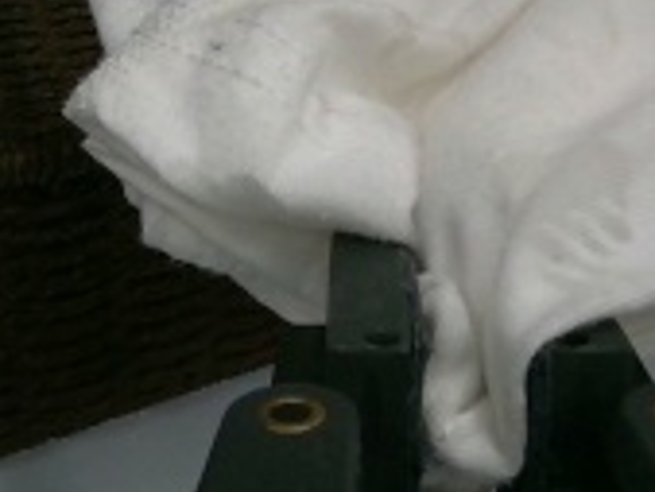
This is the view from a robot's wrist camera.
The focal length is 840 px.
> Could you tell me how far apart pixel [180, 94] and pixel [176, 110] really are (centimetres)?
0.2 centimetres.
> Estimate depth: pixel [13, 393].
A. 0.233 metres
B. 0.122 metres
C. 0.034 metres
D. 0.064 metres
A.
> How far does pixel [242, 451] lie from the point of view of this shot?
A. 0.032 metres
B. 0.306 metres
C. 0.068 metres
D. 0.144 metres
C.
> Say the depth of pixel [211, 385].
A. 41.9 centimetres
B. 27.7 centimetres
B.
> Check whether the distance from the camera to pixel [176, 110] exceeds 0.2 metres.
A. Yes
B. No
B.
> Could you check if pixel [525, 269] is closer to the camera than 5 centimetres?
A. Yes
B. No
B.
